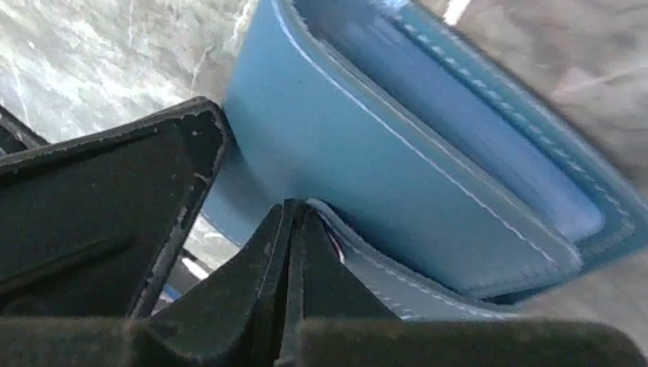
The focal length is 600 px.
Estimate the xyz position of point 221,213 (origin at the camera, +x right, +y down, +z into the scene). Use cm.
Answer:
(-3.0, 0.9, 17.6)

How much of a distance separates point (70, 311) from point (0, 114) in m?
0.210

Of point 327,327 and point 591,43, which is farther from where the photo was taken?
point 591,43

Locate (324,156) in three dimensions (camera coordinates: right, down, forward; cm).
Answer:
(0.0, -0.6, 12.2)

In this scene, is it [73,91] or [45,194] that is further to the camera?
[73,91]

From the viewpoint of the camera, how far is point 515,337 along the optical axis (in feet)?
0.109

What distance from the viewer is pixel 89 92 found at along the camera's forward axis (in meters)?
0.211

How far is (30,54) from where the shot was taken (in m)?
0.217

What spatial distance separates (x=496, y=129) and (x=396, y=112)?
0.018 m

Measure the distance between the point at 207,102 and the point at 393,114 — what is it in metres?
0.054

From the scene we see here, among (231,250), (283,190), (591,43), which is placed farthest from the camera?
(231,250)

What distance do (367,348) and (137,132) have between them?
108 millimetres

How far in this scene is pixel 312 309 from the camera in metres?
0.082

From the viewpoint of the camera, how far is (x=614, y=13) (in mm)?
83

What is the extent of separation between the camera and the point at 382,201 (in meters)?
0.119

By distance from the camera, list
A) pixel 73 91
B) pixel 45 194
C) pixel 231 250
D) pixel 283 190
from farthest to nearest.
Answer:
pixel 231 250 > pixel 73 91 > pixel 283 190 > pixel 45 194

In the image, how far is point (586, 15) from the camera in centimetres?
8.6

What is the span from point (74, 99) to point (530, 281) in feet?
0.597

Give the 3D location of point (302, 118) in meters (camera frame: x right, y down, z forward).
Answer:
(-0.004, -0.013, 0.118)

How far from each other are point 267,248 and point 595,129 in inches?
2.39

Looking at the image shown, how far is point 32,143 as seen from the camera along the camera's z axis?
0.293 metres

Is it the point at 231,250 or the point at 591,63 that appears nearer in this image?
the point at 591,63

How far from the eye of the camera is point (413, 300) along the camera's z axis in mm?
128
